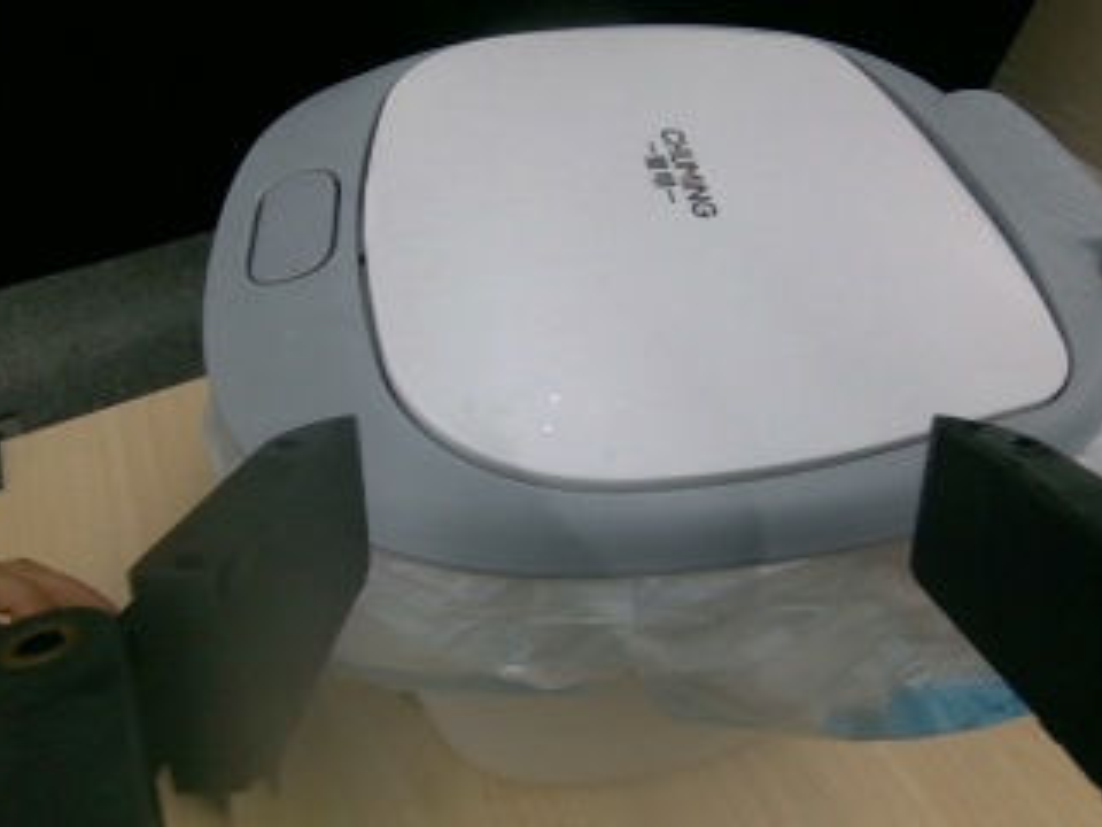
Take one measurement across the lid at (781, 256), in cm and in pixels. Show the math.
Physical size ≈ 14.8 cm
Opposite edges: (366, 256), (1014, 256)
Size in pixels = 1014 - 366 = 648 px
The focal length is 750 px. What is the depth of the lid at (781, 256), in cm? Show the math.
Distance from the camera = focal length × physical size / size in pixels = 750 × 14.8 / 648 = 17.1 cm
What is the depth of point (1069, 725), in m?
0.074
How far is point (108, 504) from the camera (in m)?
0.416
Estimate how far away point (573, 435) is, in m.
0.135
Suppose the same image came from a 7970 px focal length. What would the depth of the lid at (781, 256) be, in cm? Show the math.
Distance from the camera = focal length × physical size / size in pixels = 7970 × 14.8 / 648 = 182.0 cm
